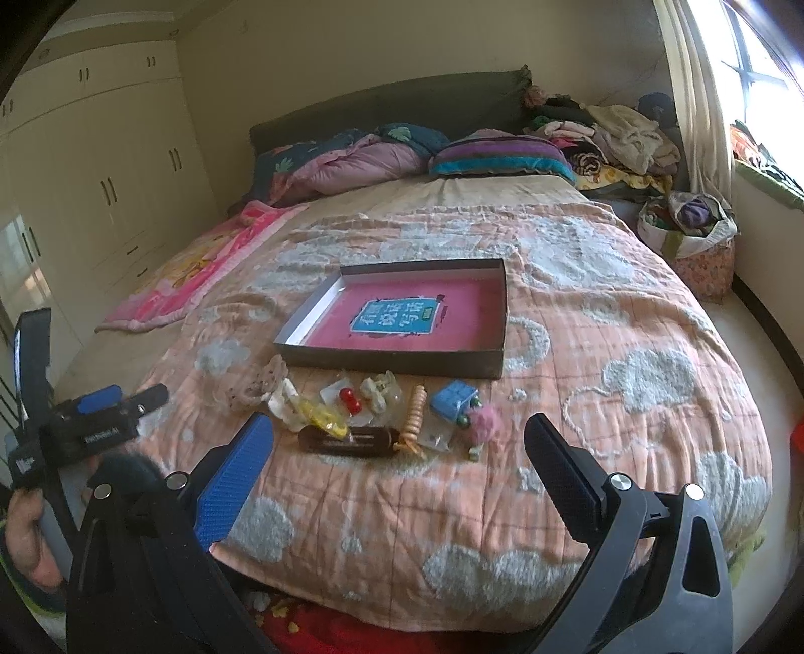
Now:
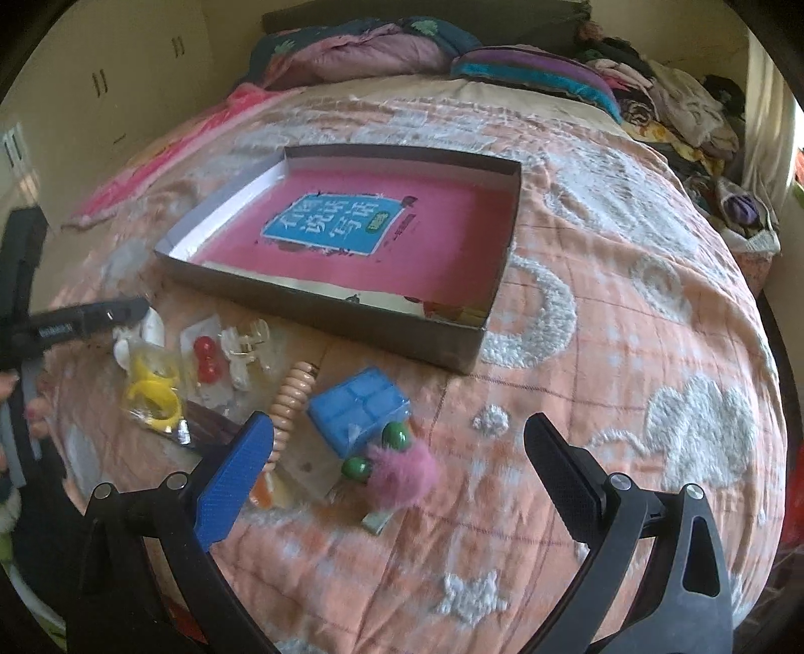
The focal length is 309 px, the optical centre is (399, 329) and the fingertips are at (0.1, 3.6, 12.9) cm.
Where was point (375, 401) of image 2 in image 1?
[462, 391]
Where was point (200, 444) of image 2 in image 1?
[367, 443]
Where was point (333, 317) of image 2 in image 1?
[424, 362]
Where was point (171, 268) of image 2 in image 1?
[287, 355]
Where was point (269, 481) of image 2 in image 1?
[416, 446]
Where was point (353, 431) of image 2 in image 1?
[458, 404]
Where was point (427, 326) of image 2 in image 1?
[475, 354]
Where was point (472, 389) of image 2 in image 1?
[504, 384]
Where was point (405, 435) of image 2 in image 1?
[480, 404]
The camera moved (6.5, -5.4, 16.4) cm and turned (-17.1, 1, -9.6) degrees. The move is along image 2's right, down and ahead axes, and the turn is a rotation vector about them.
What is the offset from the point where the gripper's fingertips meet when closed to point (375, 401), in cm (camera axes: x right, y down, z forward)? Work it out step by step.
In image 1: (462, 391)
Lens distortion: small
With the camera's turn undone = (462, 391) rotated by (17.1, -1, 9.6) degrees = (452, 307)
Parallax in y = 307 - 401 = -94 px
Pixels from centre = 307 - 329 = -22 px
Depth = (focal length · move down - pixels from centre · move ahead) / parallax = (309 · (-5.4) - (-22) · 16.4) / (-94) = (-1668.6 - (-360.8)) / (-94) = -1307.8 / (-94) = 13.9 cm
Right of the camera = (x - centre x) · depth / focal length = (375 - 399) · 13.9 / 309 = -1.1 cm
Down from the camera = (y - centre y) · depth / focal length = (401 - 329) · 13.9 / 309 = 3.2 cm
From the fingertips = (right, down, depth) - fingertips = (-1.1, 3.2, 13.9) - (0.1, 3.6, 12.9) = (-1.2, -0.4, 1.0) cm
Is that point where the fingertips would close? maybe
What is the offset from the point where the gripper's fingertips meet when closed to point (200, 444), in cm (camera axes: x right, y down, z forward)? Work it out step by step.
In image 1: (367, 443)
Lens distortion: too large to triangulate
Depth ≈ 15.0 cm
Right of the camera ≈ -12.2 cm
Down from the camera ≈ 7.0 cm
From the fingertips = (right, down, depth) - fingertips = (-12.2, 7.0, 15.0) - (0.1, 3.6, 12.9) = (-12.3, 3.4, 2.1) cm
Is that point where the fingertips would close? no
